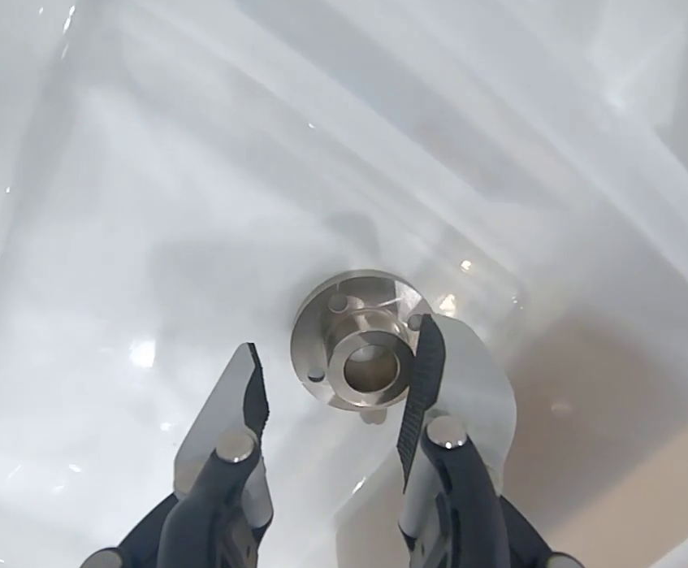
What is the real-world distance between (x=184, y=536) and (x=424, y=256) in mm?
118

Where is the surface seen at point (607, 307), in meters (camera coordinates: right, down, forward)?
(0.096, 0.009, 0.137)

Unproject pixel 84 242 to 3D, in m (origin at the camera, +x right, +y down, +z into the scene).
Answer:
(-0.093, -0.014, 0.141)

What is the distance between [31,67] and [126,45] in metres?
0.031

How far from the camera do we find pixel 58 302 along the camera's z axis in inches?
5.82

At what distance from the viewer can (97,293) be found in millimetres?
148

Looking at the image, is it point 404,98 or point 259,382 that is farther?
point 404,98

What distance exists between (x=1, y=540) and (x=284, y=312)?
21.1cm

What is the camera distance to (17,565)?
0.199 meters

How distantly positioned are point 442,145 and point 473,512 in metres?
0.114

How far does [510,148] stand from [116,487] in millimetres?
231

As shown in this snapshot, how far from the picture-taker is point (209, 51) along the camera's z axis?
123mm

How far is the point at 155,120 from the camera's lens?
0.129 metres

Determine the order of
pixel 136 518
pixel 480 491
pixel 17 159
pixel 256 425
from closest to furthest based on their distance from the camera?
pixel 480 491, pixel 256 425, pixel 17 159, pixel 136 518

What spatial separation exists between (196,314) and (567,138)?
0.501ft

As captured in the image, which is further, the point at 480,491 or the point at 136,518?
the point at 136,518

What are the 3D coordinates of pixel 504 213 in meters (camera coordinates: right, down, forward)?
(0.060, -0.026, 0.147)

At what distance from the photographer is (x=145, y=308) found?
151mm

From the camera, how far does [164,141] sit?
13.1cm

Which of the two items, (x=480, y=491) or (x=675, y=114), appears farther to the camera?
(x=675, y=114)

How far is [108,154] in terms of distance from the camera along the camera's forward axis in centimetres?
13.1

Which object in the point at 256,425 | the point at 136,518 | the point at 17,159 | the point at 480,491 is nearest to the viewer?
the point at 480,491

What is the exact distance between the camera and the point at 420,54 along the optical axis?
0.418 feet
